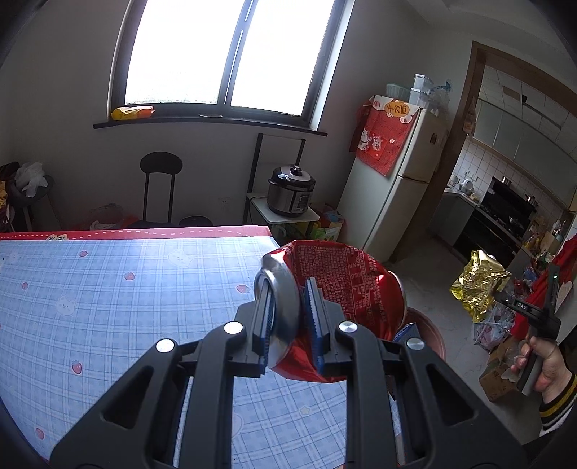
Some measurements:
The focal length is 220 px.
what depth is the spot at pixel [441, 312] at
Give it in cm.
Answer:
~156 cm
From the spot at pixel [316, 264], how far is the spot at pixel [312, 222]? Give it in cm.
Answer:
~136 cm
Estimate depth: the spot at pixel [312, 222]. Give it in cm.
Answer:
~150 cm
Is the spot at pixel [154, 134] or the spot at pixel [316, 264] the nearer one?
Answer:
the spot at pixel [316, 264]
